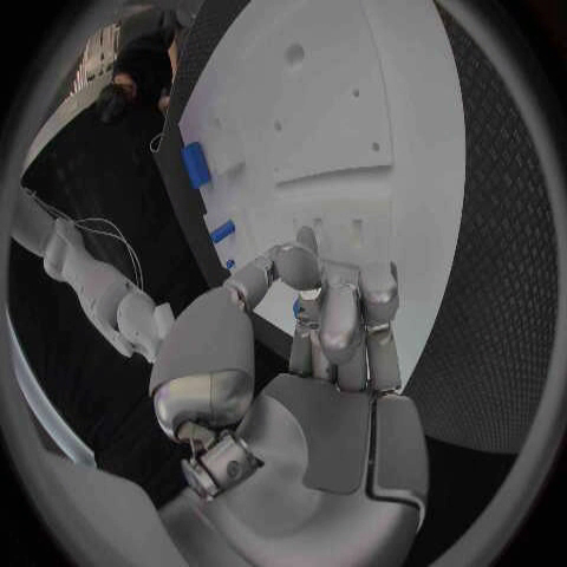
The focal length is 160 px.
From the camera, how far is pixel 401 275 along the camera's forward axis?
11.4cm

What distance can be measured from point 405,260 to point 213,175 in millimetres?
274

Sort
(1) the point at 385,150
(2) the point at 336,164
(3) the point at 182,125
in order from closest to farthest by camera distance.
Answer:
1. (1) the point at 385,150
2. (2) the point at 336,164
3. (3) the point at 182,125

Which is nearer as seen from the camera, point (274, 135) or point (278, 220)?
point (274, 135)

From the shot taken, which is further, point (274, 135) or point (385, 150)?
point (274, 135)

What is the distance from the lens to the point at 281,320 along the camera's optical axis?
30.6 cm

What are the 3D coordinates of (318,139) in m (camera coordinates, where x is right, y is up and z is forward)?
(0.025, 0.086, 0.100)

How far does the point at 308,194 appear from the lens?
0.138 m

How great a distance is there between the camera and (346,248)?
0.429 ft

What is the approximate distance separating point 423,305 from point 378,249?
0.061m

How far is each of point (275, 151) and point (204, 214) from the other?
0.837 feet

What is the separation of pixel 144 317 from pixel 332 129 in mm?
336

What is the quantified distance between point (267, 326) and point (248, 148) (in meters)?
0.317

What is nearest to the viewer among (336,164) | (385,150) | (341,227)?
(385,150)

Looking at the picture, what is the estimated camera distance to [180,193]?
377mm

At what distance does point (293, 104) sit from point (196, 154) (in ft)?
0.601

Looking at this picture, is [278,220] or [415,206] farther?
[278,220]

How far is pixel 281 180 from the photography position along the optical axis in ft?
0.460

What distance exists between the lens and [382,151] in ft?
0.252

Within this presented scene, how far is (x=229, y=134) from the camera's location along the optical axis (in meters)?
0.146

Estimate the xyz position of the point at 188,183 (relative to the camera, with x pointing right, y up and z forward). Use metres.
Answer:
(-0.232, 0.192, 0.314)

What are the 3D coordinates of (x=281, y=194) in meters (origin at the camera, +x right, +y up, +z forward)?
(-0.003, 0.075, 0.158)

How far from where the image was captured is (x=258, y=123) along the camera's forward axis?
0.411ft
